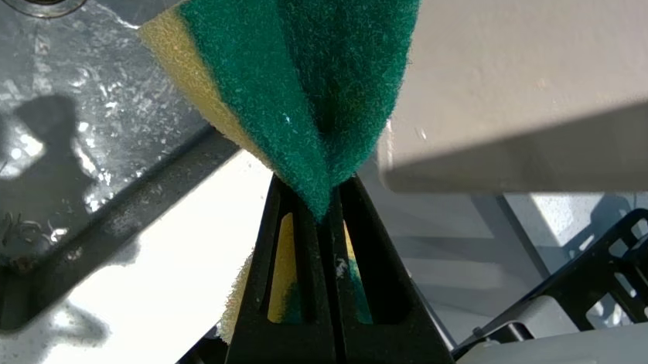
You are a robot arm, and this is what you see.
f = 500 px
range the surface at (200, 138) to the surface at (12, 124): 187 mm.
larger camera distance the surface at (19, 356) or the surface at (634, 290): The surface at (634, 290).
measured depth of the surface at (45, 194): 466 mm.
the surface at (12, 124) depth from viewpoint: 457 mm.
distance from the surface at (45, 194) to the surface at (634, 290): 641 mm.
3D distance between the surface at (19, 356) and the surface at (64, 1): 353 mm.
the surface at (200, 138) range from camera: 548 mm.
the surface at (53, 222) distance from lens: 466 mm.
